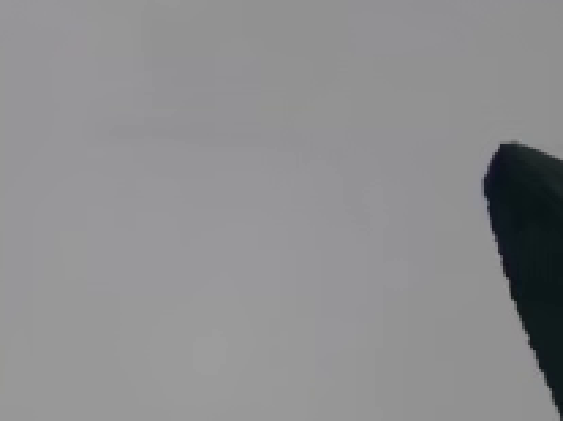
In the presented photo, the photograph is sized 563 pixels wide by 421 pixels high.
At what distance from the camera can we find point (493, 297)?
1.039ft

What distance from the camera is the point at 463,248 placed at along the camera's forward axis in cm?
33.2

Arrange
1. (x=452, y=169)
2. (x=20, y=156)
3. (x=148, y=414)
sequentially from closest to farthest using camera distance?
(x=148, y=414) → (x=20, y=156) → (x=452, y=169)

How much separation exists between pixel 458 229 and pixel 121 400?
14.4 cm

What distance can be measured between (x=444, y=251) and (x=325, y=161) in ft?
0.19

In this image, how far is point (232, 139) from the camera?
0.35m

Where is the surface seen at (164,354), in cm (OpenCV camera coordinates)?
(-3.6, 4.5, 27.3)

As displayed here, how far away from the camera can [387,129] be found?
376mm

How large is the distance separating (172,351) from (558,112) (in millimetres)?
212

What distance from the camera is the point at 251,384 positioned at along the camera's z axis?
0.27m

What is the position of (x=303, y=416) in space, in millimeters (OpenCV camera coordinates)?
(5, 61, 267)

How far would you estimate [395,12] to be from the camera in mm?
444

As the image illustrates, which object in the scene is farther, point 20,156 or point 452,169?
point 452,169

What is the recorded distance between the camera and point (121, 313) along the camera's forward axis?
0.28 meters

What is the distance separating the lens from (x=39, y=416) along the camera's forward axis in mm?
247

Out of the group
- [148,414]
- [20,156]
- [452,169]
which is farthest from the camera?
[452,169]

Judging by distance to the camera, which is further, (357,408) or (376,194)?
(376,194)

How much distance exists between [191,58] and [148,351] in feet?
0.53

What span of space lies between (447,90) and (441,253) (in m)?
0.10

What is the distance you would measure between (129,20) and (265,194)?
0.413 feet

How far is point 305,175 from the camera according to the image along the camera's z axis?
13.63 inches

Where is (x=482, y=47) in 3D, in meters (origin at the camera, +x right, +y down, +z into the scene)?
(0.088, -0.074, 0.432)
